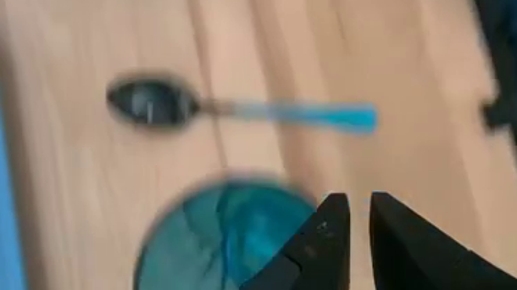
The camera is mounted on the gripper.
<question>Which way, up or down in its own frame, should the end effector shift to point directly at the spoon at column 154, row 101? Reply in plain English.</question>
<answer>In the gripper's frame, the vertical direction toward the spoon at column 154, row 101 is down.</answer>
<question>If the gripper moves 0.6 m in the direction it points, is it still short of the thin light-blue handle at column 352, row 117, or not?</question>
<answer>no</answer>
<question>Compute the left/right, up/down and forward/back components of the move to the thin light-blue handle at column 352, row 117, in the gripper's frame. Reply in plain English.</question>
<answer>The fingertips will meet the thin light-blue handle at column 352, row 117 after a gripper-frame move of 0.014 m right, 0.054 m down and 0.243 m forward.</answer>
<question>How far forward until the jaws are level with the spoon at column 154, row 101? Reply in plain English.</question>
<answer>In the gripper's forward direction, the gap from the tips to the spoon at column 154, row 101 measures 0.225 m.</answer>
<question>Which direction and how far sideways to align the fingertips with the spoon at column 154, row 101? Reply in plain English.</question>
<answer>Laterally, the spoon at column 154, row 101 lies away from the gripper tips by 0.134 m left.</answer>
